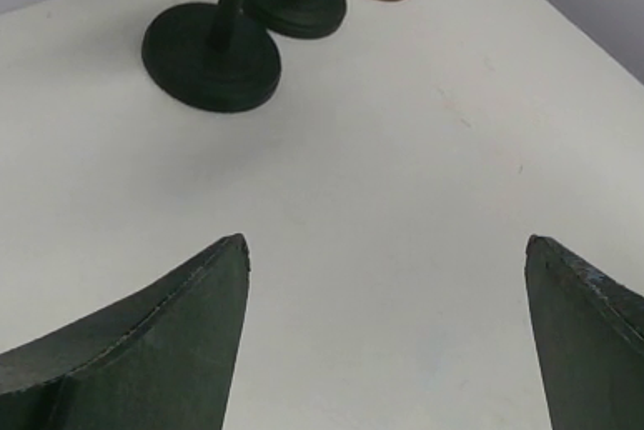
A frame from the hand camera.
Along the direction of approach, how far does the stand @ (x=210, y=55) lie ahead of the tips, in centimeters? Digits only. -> 32
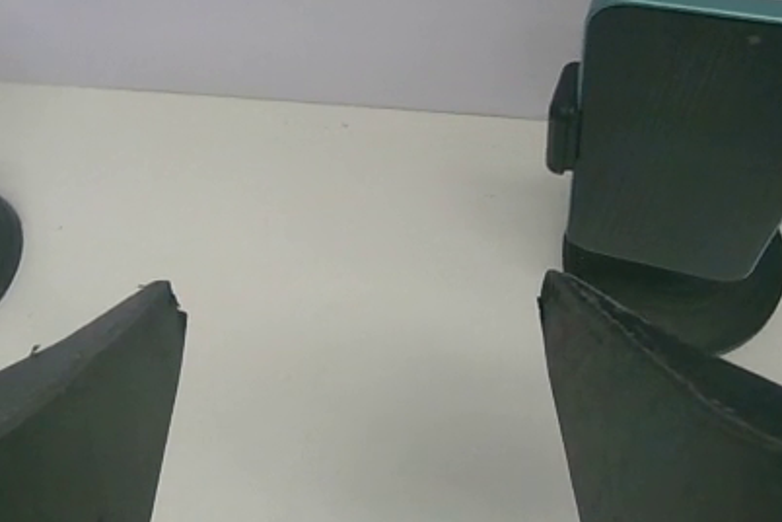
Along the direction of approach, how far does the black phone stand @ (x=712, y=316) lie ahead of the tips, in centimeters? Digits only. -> 12
